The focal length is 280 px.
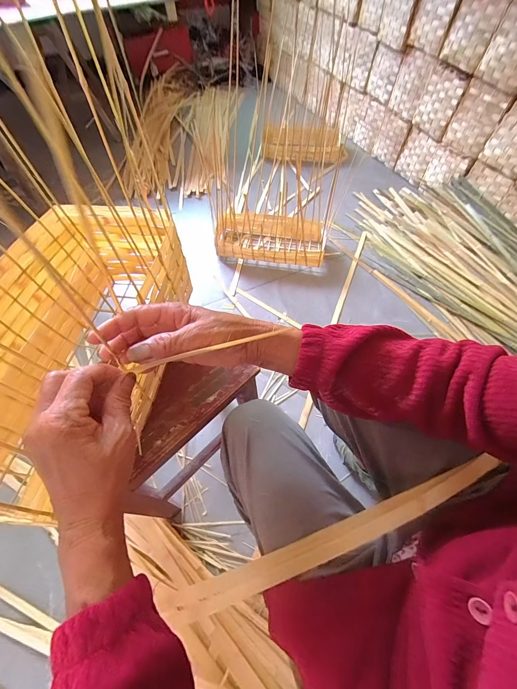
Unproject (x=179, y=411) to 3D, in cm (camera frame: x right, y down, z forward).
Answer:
(-12.5, 10.6, 44.8)

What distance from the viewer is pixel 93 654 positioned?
6.74 inches

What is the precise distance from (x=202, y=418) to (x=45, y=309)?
0.312m

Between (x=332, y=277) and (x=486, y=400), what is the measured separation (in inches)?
36.44

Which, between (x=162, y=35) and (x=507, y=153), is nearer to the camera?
(x=507, y=153)

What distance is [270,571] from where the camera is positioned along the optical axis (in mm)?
311

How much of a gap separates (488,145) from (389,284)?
0.655 meters

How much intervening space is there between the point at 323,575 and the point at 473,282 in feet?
3.664

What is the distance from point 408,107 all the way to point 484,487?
1635 mm

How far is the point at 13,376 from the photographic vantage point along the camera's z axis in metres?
0.411

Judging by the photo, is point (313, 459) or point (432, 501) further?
point (313, 459)

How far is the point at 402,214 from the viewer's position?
4.037 ft

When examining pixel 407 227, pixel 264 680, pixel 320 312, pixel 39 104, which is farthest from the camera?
pixel 39 104

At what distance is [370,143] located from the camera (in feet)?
4.985

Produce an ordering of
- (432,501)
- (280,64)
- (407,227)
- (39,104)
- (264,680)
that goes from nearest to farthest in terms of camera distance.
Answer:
1. (432,501)
2. (264,680)
3. (407,227)
4. (39,104)
5. (280,64)

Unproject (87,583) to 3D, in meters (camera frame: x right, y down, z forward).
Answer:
(-0.116, 0.162, 0.192)

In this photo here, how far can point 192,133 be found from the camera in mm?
1607

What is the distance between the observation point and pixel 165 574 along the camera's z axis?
616 mm

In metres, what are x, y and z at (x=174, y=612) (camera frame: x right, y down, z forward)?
(-0.174, 0.552, 0.581)

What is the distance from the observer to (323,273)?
1110mm

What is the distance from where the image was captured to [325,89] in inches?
65.32

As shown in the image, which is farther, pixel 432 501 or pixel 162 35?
pixel 162 35

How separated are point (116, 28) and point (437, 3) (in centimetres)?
168.9
